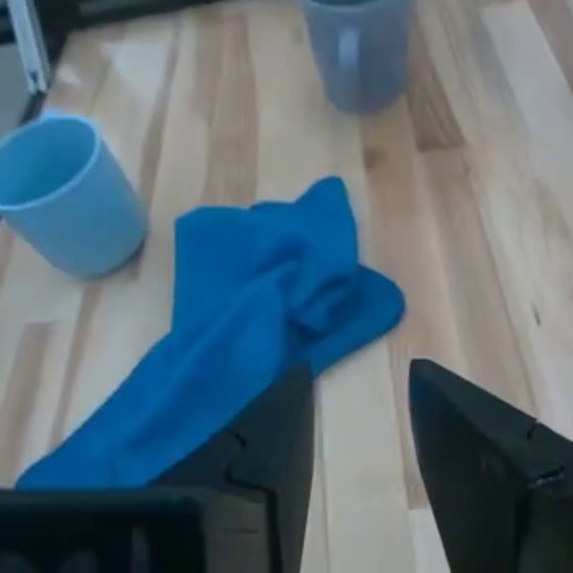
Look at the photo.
Prompt: Could you tell me how far to the left or right the light blue mug @ <85, 236> is from the fingers?
Options: 16.7 centimetres to the left | 16.7 centimetres to the right
Response: 16.7 centimetres to the left

Prompt: For alignment with the grey-blue mug @ <358, 29>, how much vertical motion in the tool frame does the gripper need?
Options: 10.1 centimetres down | 10.1 centimetres up
Response: 10.1 centimetres up

